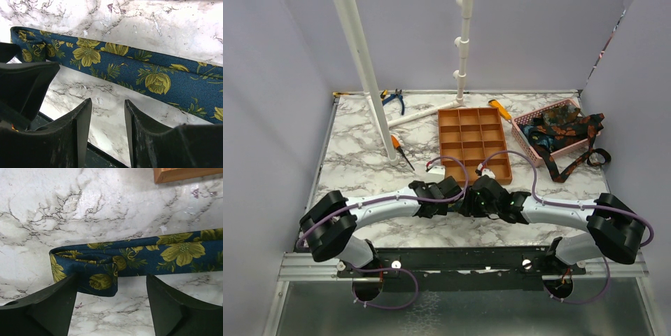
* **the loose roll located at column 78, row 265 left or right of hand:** left
